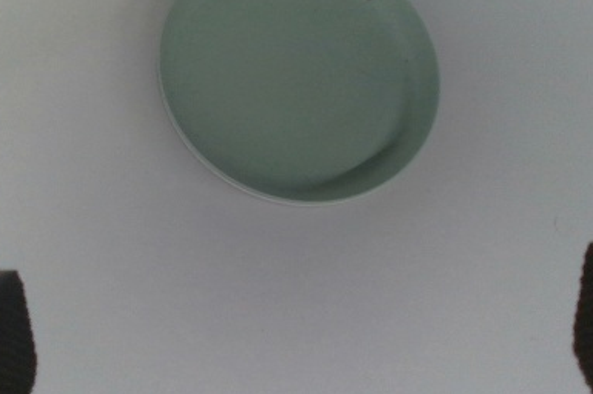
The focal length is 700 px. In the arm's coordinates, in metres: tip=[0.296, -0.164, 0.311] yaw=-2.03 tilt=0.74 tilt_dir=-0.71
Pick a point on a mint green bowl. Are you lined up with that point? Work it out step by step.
Mint green bowl: at (298, 62)
Where the gripper would land if lowered straight down: (176, 365)
Offset right in the picture ≈ 0.081 m
Offset up in the picture ≈ 0.196 m
Picture right, in the arm's axes = (cos(yaw), sin(yaw)) = (cos(-2.03), sin(-2.03)) = (-0.443, -0.896)
Picture up, in the arm's axes = (-sin(yaw), cos(yaw)) = (0.896, -0.443)
Move = offset right × picture right + offset up × picture up = 0.081 × (-0.443, -0.896) + 0.196 × (0.896, -0.443) = (0.140, -0.159) m
New position = tip + move = (0.296, -0.164) + (0.140, -0.159) = (0.436, -0.323) m
Distance to move = √(0.140² + (-0.159)²) = 0.212 m
Lined up (within 0.02 m)? 0.212 ≥ 0.02, so no
